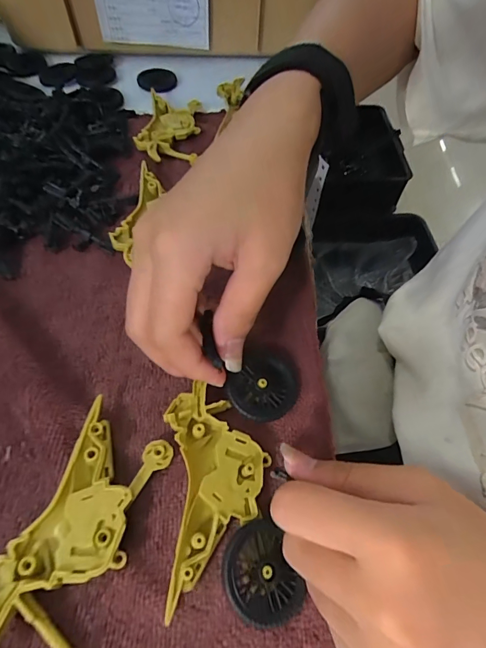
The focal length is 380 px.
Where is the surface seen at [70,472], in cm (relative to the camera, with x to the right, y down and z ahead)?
(-8.0, 6.9, 17.8)

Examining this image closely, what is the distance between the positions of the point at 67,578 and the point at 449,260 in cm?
30.6

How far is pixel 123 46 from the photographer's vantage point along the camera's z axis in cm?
40.3

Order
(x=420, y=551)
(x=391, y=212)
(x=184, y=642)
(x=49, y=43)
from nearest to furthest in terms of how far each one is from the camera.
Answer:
(x=420, y=551) < (x=184, y=642) < (x=49, y=43) < (x=391, y=212)

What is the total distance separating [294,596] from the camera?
160 millimetres

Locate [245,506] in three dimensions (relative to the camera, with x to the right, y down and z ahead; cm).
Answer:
(0.1, 8.4, 17.6)

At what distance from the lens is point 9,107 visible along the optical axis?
0.990 ft

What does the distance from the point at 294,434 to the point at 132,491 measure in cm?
8.5

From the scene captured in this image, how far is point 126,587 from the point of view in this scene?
6.33 inches

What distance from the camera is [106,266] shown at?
25.8cm

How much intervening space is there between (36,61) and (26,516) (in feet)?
1.453

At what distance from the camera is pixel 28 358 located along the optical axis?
8.22 inches

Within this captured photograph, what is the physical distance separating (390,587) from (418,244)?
106.1cm

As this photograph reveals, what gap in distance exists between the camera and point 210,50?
414 millimetres

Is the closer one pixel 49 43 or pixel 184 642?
pixel 184 642

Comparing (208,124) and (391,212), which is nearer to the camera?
(208,124)

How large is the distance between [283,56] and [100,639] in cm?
28.0

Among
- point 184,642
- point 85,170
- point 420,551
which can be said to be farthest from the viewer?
point 85,170

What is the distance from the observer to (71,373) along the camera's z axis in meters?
0.215

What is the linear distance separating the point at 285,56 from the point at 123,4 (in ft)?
0.956

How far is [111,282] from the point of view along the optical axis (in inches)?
9.87

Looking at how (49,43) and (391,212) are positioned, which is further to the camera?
(391,212)

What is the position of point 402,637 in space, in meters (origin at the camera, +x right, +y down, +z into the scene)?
(0.049, 0.096, 0.116)
